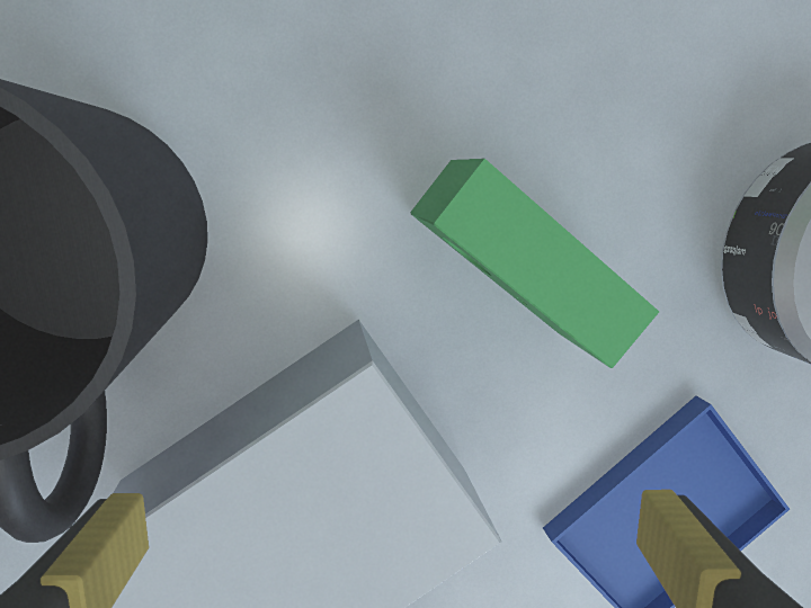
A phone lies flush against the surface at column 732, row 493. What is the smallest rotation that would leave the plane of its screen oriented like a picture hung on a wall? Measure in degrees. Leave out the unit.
90
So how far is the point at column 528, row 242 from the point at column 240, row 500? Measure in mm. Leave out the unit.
112
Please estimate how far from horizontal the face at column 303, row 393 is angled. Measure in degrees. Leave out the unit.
90
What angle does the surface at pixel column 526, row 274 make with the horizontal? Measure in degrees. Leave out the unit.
0
